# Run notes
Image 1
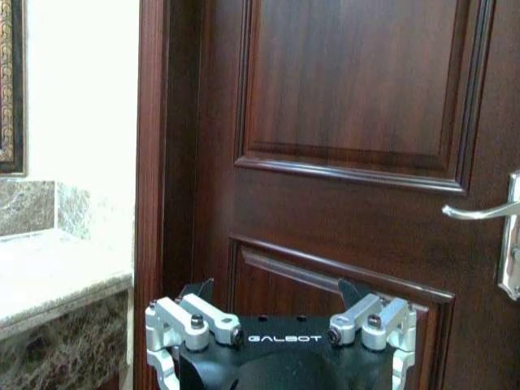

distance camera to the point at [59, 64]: 0.785 meters
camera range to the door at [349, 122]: 0.494 meters
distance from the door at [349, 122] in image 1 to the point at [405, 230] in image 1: 0.174 meters
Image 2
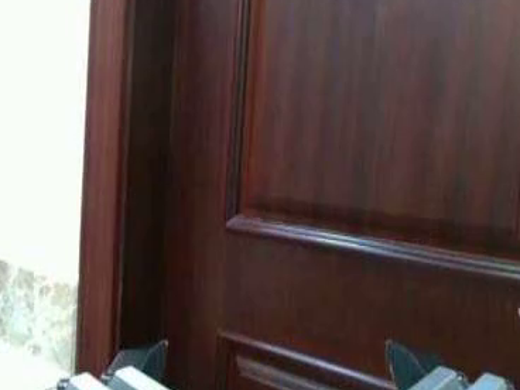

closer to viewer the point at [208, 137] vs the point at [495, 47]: the point at [495, 47]
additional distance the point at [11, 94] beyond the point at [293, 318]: 0.163 meters
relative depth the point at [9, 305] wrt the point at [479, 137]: 0.236 meters
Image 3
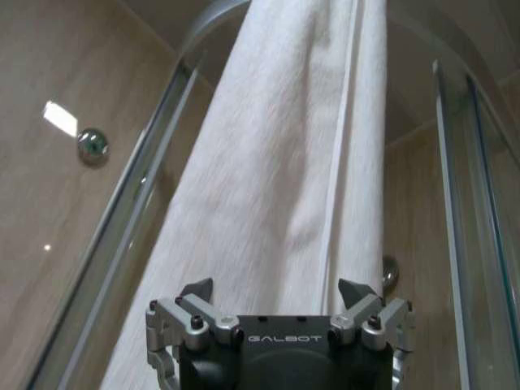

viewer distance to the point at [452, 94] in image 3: 0.507 meters
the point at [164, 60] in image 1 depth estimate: 0.566 meters
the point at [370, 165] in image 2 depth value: 0.617 meters
